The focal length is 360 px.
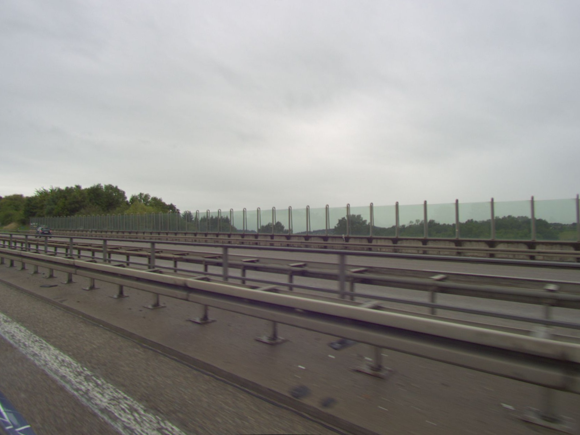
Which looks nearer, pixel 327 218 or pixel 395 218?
pixel 395 218

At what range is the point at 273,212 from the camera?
110 feet

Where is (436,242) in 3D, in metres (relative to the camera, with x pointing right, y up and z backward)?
(9.54, -1.59, -23.87)

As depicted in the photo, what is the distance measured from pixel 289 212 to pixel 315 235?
349 centimetres

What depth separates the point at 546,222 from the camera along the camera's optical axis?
2034cm

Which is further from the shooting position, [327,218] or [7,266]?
[327,218]

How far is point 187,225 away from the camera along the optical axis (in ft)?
139

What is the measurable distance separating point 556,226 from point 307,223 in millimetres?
16983

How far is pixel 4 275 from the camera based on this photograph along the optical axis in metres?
10.0

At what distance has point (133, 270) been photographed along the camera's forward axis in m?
11.2

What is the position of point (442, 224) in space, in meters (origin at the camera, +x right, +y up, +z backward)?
(9.90, -0.44, -23.88)

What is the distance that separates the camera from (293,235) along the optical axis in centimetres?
3182

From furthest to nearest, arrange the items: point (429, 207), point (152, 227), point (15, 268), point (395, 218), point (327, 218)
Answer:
point (152, 227) > point (327, 218) > point (395, 218) > point (429, 207) > point (15, 268)

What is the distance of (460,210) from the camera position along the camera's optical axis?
2322 centimetres

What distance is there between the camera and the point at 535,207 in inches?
812

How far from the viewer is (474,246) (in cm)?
2249

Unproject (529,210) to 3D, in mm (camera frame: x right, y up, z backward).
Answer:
(13535, 414, -20850)

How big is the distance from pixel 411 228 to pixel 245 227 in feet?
55.9

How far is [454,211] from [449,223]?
33.8 inches

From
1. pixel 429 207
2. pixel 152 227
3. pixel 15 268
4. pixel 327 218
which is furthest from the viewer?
pixel 152 227

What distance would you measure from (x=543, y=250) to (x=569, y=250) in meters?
1.17

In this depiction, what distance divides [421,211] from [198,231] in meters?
25.3

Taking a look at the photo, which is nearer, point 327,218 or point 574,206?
point 574,206
